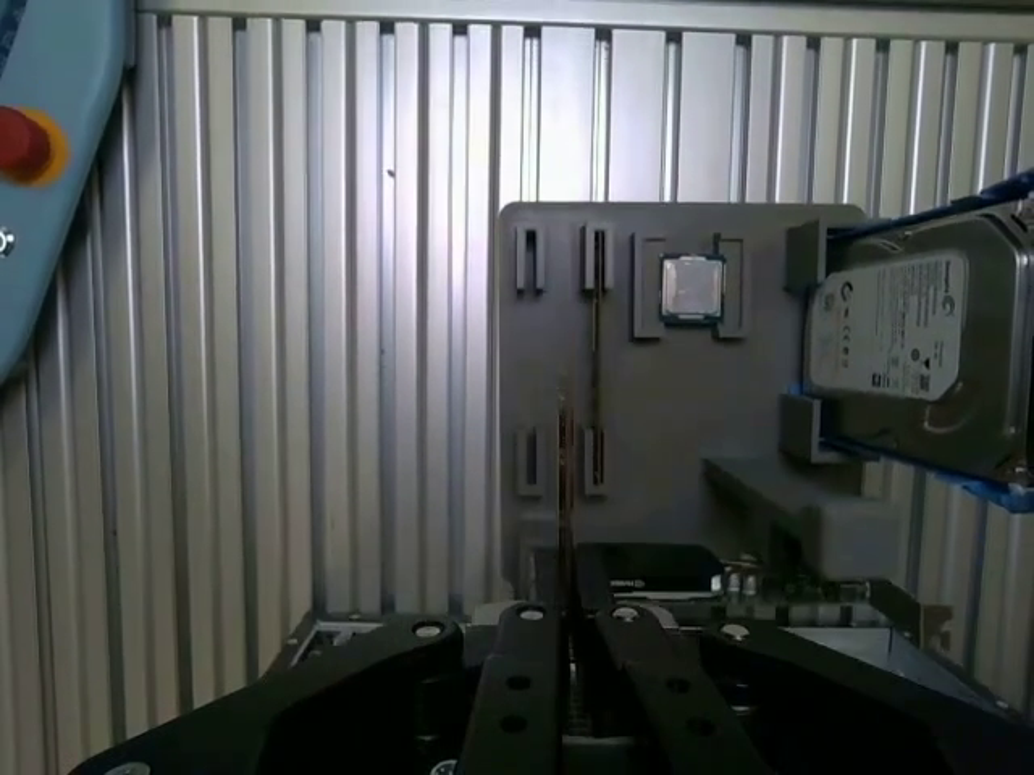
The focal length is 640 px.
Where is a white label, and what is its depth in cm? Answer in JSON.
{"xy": [884, 322], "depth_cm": 28.3}
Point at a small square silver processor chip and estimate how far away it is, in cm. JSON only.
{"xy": [690, 278], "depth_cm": 34.0}
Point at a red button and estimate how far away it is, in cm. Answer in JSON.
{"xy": [23, 138], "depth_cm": 29.6}
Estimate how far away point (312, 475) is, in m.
0.364
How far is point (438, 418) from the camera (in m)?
0.363
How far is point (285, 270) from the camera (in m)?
0.353
